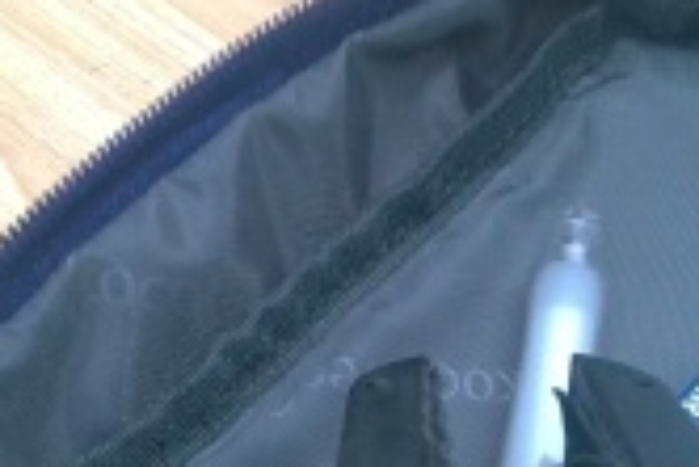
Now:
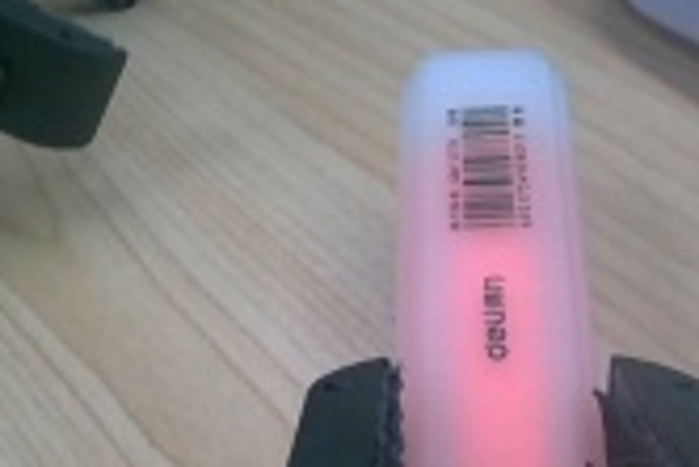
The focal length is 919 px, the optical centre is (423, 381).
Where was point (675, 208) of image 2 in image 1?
out of view
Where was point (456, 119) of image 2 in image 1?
out of view
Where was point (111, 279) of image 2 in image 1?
out of view
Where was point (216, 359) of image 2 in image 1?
out of view
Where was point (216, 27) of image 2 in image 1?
out of view
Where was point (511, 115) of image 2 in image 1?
out of view
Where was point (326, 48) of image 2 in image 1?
out of view
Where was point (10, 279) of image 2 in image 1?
out of view
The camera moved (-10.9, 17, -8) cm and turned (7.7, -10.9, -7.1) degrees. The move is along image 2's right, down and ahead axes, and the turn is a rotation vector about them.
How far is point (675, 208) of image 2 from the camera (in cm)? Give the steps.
Same point in image 1: out of view, so can't triangulate
Depth ≈ 16.8 cm
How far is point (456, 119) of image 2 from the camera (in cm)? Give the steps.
Same point in image 1: out of view, so can't triangulate
Depth ≈ 13.1 cm
